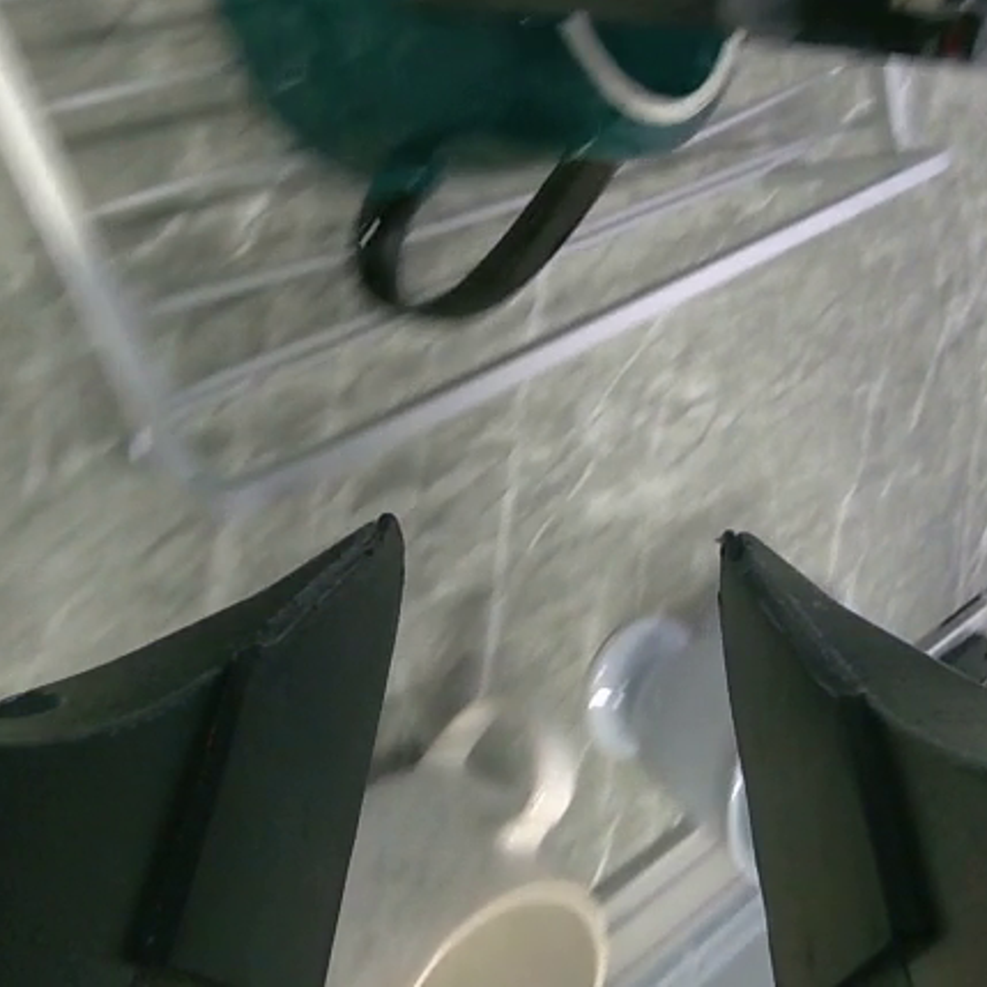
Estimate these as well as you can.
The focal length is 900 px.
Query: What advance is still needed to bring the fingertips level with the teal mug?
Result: 7.8 centimeters
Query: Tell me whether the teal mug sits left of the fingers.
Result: yes
